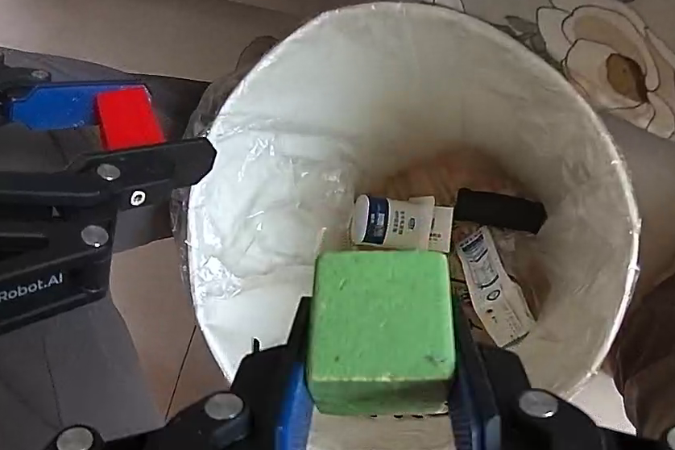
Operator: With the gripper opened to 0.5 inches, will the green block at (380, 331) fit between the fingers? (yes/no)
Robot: no
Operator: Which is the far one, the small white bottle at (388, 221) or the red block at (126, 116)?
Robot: I'd go with the small white bottle.
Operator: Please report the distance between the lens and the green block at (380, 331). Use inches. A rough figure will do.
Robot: 4 inches.
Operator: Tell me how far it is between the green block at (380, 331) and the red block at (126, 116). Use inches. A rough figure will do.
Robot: Looks like 5 inches.
